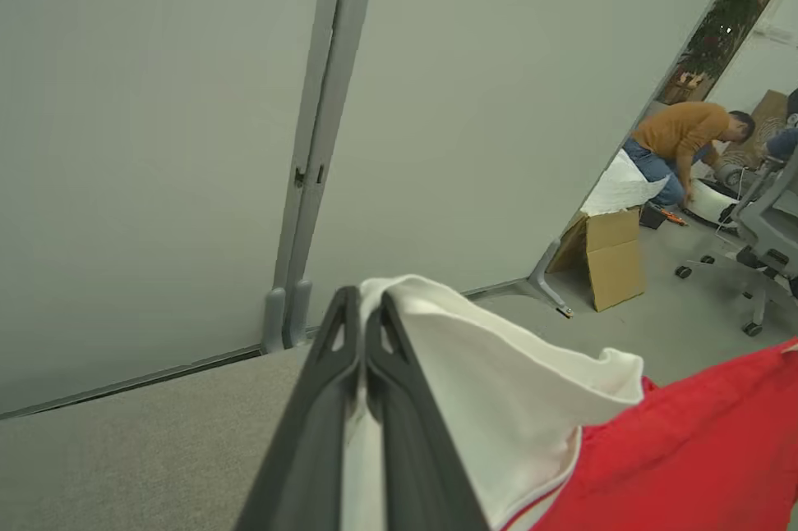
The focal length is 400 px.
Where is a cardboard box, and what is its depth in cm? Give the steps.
Pixel: (599, 238)
Edge pixels: (590, 215), (599, 311)
Apparent size = √((599 - 590)² + (311 - 215)²) = 96 px
Physical size ≈ 29.3 cm
Distance = focal length × physical size / apparent size = 400 × 29.3 / 96 = 122.1 cm
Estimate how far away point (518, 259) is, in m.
1.046
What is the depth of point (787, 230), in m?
1.166
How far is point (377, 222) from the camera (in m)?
0.696
